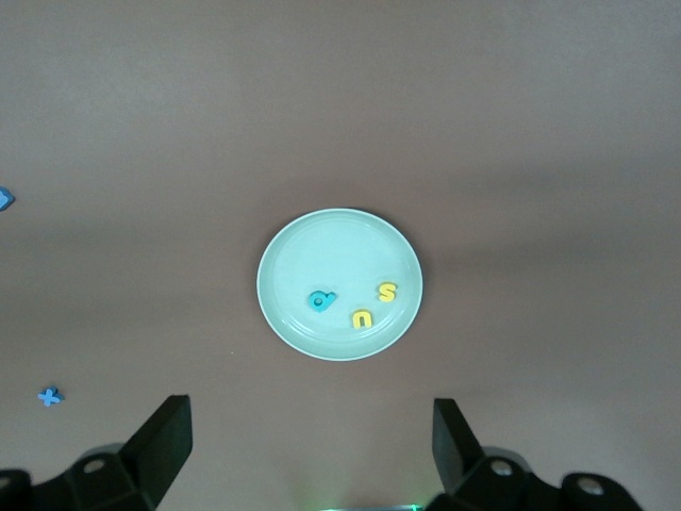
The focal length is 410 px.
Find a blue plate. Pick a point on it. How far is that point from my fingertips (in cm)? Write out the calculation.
Where the fingertips would meet: pixel (315, 407), depth: about 16.4 cm
Blue plate: pixel (338, 272), depth: about 50.9 cm
Forward = object depth - fingertip depth = 50.9 - 16.4 = 34.5 cm
Right of the fingertips: about 0.6 cm
Down from the fingertips: about -4.1 cm
Total distance = sqrt(forward^2 + right^2 + down^2) = sqrt(34.5^2 + 0.6^2 + (-4.1)^2) = 34.7 cm
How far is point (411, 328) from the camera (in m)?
0.54
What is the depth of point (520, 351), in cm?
54.8
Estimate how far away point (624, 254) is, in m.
0.50
